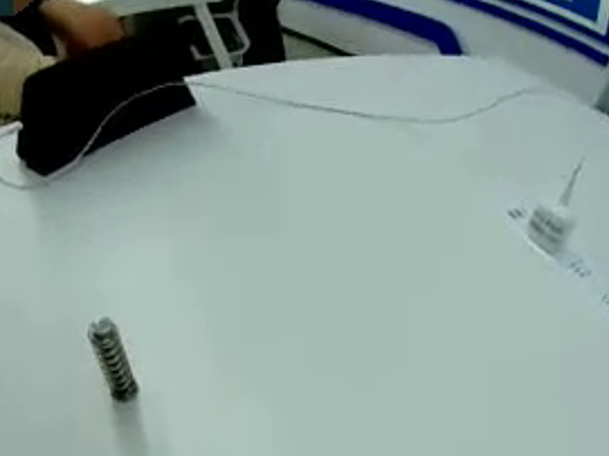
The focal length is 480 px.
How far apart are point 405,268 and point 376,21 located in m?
3.082

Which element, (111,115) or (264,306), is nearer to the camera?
(264,306)

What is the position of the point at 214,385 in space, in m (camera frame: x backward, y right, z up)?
(-0.256, -0.051, -0.090)

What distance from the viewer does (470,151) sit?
1.776 feet

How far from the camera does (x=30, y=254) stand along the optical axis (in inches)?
13.51

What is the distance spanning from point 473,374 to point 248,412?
14.4 centimetres

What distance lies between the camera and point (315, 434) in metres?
0.235

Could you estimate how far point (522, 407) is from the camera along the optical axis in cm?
26.0

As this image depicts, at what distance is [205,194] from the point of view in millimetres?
420

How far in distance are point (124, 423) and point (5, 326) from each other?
0.129 meters

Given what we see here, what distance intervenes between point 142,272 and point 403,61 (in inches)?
27.23

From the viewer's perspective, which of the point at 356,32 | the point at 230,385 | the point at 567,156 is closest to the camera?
the point at 230,385

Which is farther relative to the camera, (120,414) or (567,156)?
(567,156)

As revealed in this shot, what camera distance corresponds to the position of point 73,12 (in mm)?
834

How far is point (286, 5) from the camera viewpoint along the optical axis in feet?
12.866

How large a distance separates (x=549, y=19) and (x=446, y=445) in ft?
7.627

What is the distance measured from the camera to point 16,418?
0.221 metres

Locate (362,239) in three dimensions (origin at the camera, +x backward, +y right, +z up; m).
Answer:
(-0.379, 0.047, -0.008)

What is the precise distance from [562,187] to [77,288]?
0.523 m

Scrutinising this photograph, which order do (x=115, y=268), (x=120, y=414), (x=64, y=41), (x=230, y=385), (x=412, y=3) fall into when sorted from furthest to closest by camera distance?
(x=412, y=3)
(x=64, y=41)
(x=115, y=268)
(x=230, y=385)
(x=120, y=414)

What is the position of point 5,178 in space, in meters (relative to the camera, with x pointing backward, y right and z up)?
(-0.450, -0.323, 0.072)

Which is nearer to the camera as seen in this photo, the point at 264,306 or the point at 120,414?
the point at 120,414

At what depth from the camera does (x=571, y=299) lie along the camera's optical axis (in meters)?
0.347
